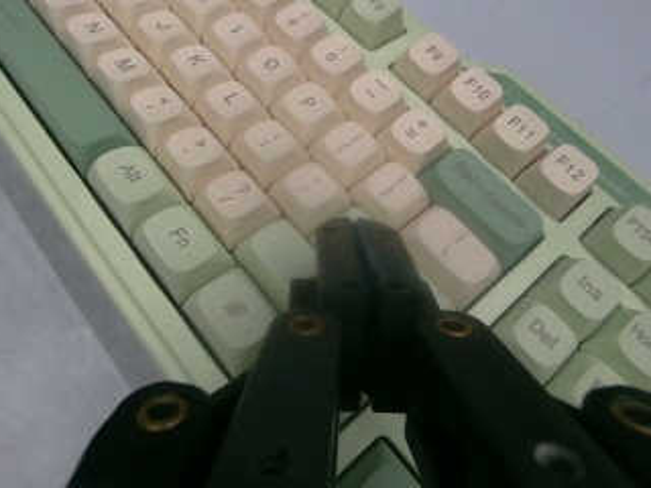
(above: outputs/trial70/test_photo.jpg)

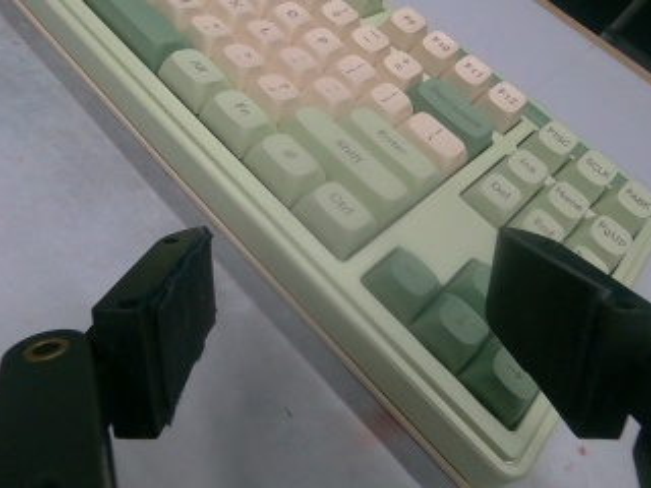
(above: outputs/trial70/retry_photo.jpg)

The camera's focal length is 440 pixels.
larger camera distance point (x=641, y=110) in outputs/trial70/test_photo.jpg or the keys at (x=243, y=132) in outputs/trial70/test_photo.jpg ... point (x=641, y=110) in outputs/trial70/test_photo.jpg
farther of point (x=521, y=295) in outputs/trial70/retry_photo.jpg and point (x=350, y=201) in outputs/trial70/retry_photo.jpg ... point (x=350, y=201) in outputs/trial70/retry_photo.jpg
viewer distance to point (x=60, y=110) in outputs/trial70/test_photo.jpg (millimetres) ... 122
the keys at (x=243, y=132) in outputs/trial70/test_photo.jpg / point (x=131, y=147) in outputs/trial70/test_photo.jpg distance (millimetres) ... 31
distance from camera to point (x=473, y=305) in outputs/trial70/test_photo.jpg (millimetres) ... 120
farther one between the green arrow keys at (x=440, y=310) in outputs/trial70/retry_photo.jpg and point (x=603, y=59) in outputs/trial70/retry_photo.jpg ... point (x=603, y=59) in outputs/trial70/retry_photo.jpg
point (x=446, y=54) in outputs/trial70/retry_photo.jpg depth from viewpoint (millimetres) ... 193
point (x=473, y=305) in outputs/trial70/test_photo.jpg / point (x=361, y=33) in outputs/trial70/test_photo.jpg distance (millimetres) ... 101
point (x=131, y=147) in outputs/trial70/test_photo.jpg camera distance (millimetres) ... 120
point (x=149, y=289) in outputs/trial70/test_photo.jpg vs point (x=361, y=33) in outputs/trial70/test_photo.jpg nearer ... point (x=149, y=289) in outputs/trial70/test_photo.jpg
